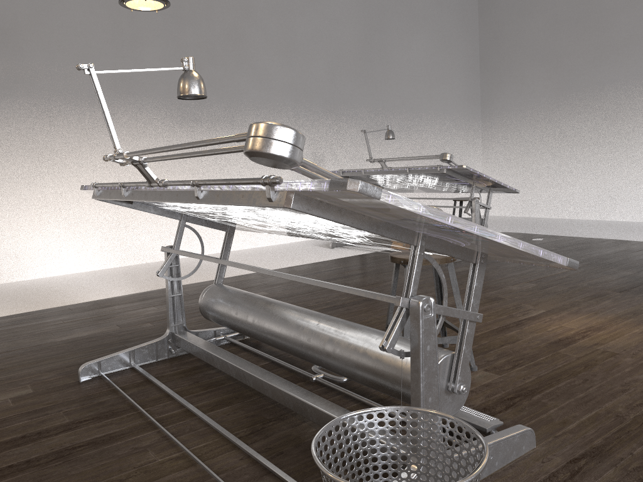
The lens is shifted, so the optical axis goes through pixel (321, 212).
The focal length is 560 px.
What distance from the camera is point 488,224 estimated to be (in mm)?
8227

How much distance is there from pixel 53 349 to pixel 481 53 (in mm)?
8431

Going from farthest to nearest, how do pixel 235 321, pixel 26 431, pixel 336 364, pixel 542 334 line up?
pixel 542 334 → pixel 235 321 → pixel 26 431 → pixel 336 364

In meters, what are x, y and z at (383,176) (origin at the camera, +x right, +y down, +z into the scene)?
(0.69, -0.40, 6.16)

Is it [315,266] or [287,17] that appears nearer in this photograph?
[315,266]

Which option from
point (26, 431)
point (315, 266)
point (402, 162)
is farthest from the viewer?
point (402, 162)

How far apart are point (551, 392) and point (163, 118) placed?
202 inches

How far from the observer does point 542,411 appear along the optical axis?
2.06m

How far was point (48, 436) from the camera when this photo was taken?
205 cm

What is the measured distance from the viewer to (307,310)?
227 cm

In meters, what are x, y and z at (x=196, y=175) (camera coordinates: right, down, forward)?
(-1.45, -0.43, 6.47)

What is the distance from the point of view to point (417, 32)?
8.63 meters

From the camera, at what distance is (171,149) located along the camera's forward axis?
1472 millimetres

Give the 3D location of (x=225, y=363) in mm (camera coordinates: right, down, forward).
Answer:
(-415, 651, 2393)

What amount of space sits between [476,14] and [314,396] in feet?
29.3

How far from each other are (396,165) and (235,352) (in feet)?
19.5

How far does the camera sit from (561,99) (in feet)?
27.8

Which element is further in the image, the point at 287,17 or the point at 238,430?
the point at 287,17

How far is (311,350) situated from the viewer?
6.85ft

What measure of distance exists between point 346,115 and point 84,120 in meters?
3.52

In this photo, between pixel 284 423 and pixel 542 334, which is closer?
pixel 284 423

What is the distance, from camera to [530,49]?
8.80 metres

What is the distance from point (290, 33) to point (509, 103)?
4.05m
